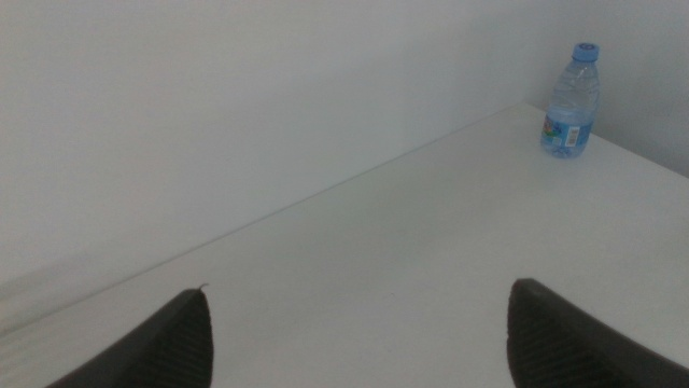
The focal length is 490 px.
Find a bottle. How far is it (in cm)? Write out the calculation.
Location: (573, 107)
Opposite edges: (559, 156), (590, 43)
Span in the image = √((590 - 559)² + (156 - 43)²) = 117 px
Actual span ≈ 15.9 cm
Distance = focal length · actual span / span in the image = 490 · 15.9 / 117 = 66.6 cm
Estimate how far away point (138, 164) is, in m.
0.54
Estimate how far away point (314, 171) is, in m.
0.69
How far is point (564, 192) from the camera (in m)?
0.68
